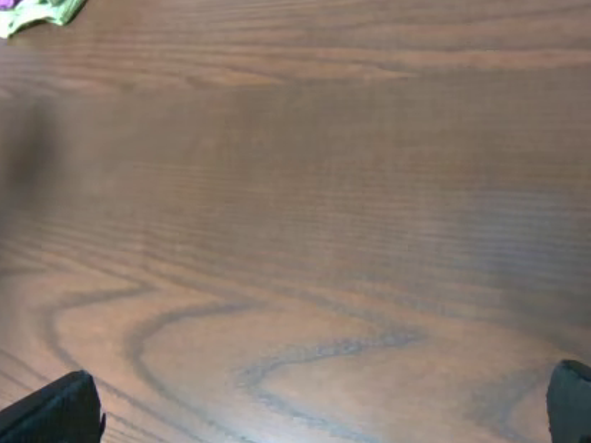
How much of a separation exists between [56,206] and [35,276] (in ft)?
0.215

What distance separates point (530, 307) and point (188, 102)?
31.4cm

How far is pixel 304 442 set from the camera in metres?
0.259

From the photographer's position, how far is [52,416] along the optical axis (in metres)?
0.083

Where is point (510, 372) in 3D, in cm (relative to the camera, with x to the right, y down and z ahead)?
(11.1, 7.8, 23.2)

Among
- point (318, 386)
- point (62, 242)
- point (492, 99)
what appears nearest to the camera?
point (318, 386)

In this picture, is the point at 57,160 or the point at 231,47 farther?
the point at 57,160

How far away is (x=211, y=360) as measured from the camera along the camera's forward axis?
0.302 meters

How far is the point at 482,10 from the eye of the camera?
12.94 inches

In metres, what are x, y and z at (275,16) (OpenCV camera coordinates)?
(-0.017, -0.180, 0.412)

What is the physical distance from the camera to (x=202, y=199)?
0.359m

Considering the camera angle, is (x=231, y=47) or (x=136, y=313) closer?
(x=136, y=313)

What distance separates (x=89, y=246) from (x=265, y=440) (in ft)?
0.725

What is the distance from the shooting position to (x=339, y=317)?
0.279 m

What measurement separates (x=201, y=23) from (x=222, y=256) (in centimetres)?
24.8

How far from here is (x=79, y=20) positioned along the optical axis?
1.767 feet

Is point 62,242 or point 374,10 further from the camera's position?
point 62,242

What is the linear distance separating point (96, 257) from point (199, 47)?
0.691 ft

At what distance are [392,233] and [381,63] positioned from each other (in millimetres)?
137

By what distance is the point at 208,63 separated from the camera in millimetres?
420

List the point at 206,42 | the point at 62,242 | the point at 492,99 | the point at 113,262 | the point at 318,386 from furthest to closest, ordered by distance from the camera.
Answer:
1. the point at 206,42
2. the point at 62,242
3. the point at 113,262
4. the point at 492,99
5. the point at 318,386

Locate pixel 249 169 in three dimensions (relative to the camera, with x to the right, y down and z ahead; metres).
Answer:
(-0.034, -0.039, 0.353)

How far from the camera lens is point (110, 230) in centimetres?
38.4
